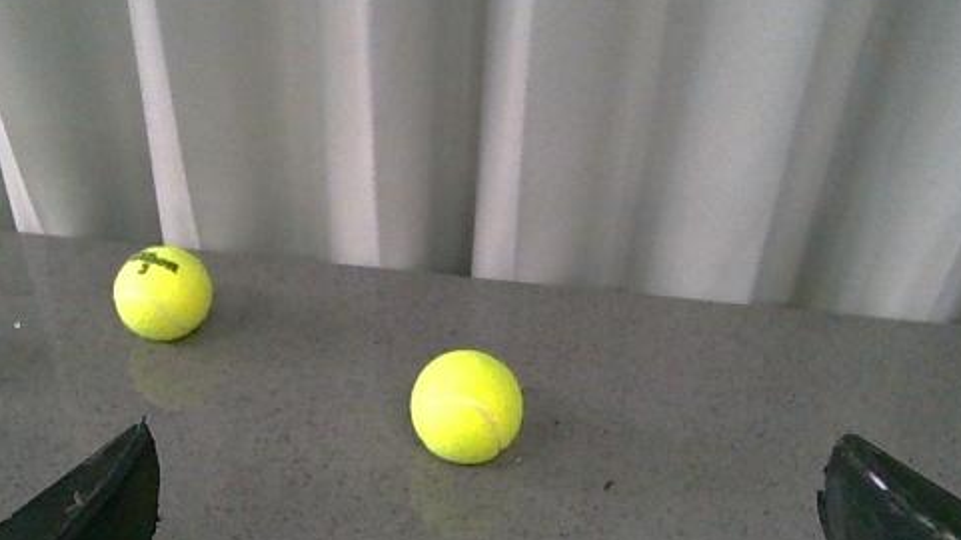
distance from fingertips to the ball at (x=466, y=399):
35.7 centimeters
